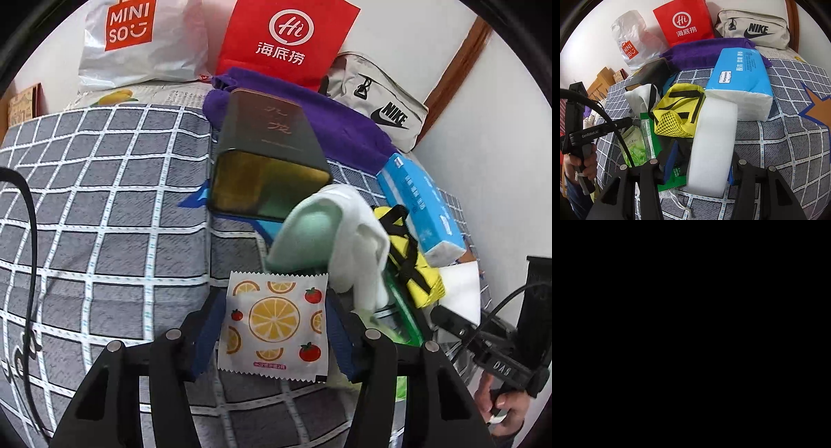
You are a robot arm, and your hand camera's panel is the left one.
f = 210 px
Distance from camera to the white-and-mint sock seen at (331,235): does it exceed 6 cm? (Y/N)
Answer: Y
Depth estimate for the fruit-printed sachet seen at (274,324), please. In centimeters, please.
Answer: About 11.1 cm from the camera.
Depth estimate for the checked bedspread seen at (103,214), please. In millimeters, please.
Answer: Close to 121 mm.
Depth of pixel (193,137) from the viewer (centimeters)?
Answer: Estimated at 19.0 cm.
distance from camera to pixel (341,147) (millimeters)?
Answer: Depth: 249 mm.
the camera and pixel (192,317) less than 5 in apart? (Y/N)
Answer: Y
